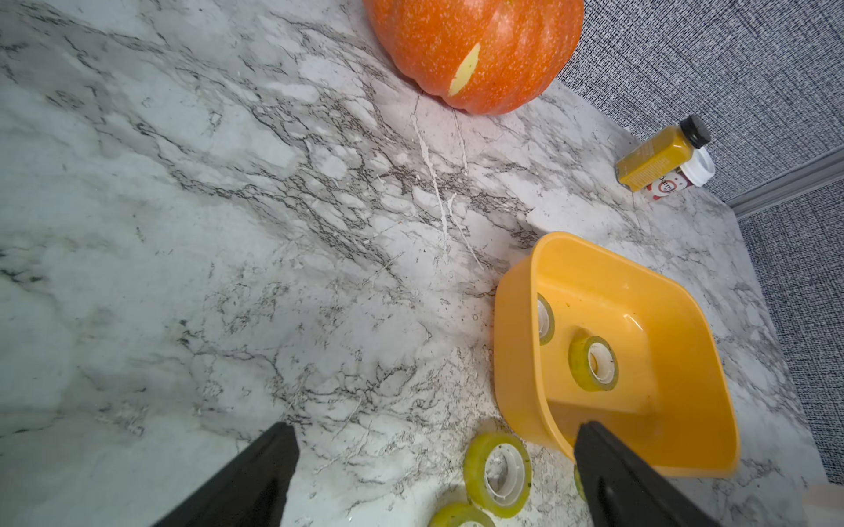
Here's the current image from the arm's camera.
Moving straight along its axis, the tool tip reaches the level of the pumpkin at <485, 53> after 9.0 inches.
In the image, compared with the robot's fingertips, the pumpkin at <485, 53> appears higher.
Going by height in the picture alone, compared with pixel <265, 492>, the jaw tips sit higher.
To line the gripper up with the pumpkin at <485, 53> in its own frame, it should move 1.8 inches right and 5.0 inches up.
